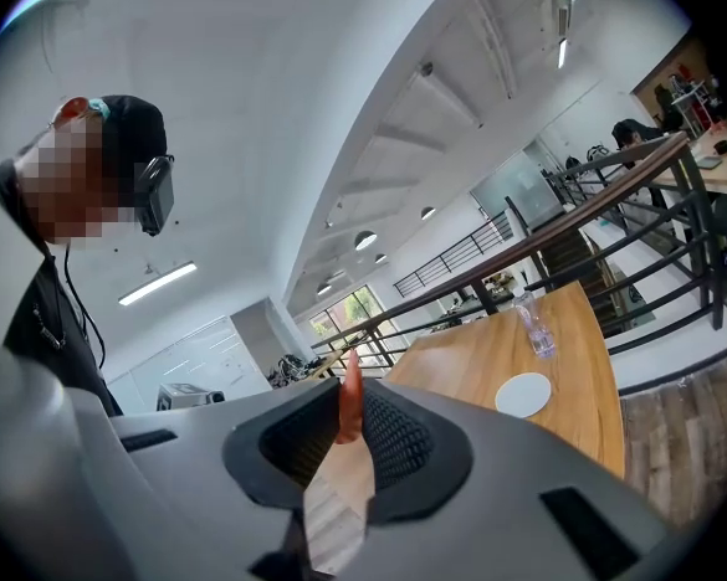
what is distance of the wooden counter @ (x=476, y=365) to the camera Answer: The depth is 0.618 meters.
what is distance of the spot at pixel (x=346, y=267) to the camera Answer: The depth is 6.809 meters.
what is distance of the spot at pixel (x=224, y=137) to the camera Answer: The depth is 1.452 meters.
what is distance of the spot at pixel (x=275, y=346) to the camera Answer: The depth is 5.263 meters.
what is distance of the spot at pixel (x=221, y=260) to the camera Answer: The depth is 2.992 meters.
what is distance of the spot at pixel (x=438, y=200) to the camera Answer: The depth is 5.833 meters.
